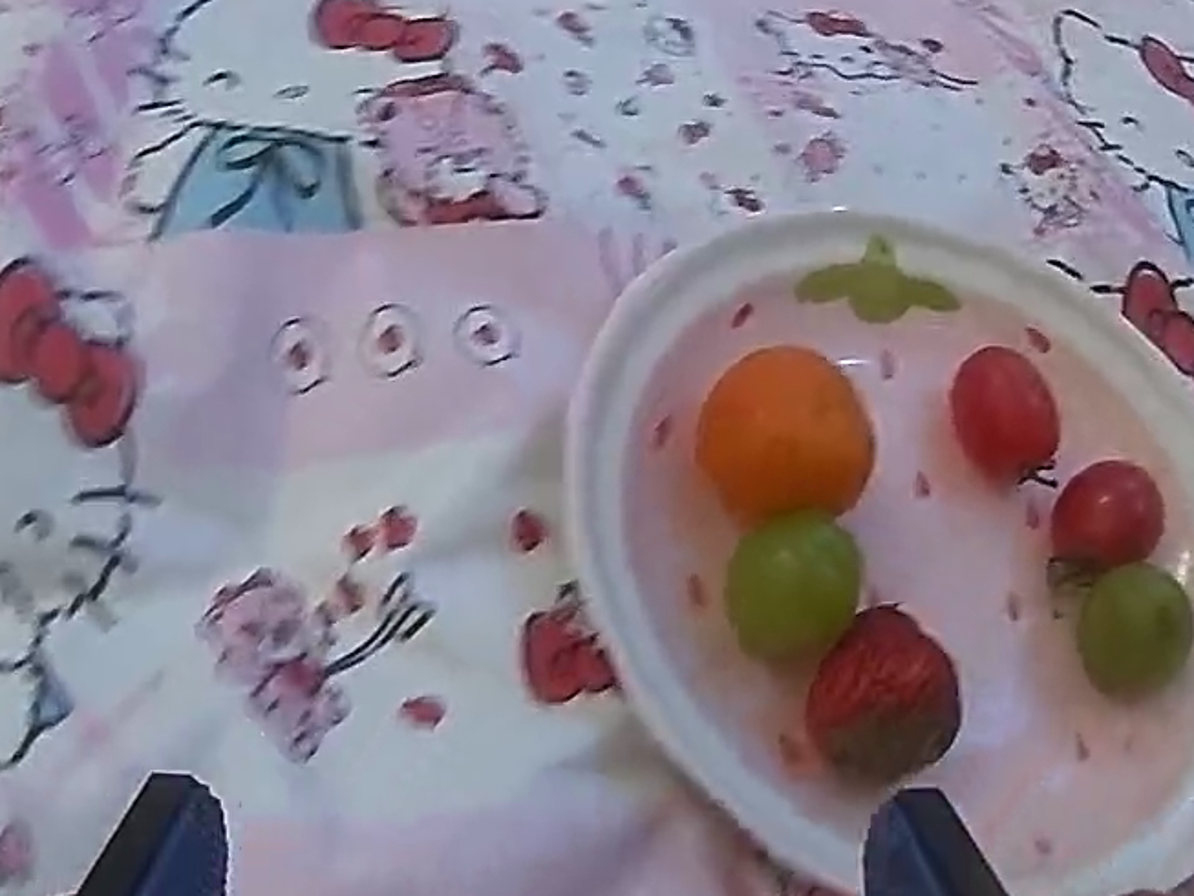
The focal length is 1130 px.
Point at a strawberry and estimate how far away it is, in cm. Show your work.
Location: (884, 693)
Endpoints: (826, 758), (939, 645)
Apparent size = √((939 − 826)² + (758 − 645)²) = 160 px
Real size ≈ 3.4 cm
Depth = focal length × real size / apparent size = 1130 × 3.4 / 160 = 24.0 cm
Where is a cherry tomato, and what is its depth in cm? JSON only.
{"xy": [1006, 414], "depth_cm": 27.9}
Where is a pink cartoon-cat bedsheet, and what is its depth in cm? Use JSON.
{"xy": [31, 355], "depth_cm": 23.4}
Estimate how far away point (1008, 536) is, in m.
0.28
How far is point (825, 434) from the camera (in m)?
0.25
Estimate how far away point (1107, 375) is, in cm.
29.9
